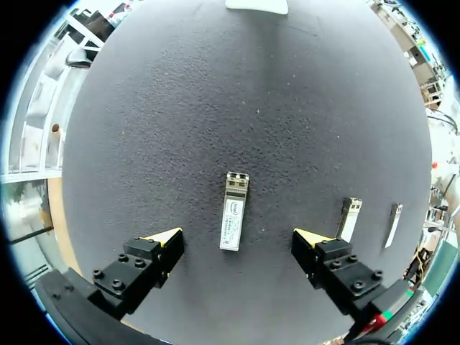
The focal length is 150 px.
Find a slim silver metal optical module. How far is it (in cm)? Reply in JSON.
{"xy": [237, 183], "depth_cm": 9.8}
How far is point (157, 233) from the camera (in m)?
0.106
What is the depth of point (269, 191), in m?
0.103
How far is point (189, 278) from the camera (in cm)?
10.6
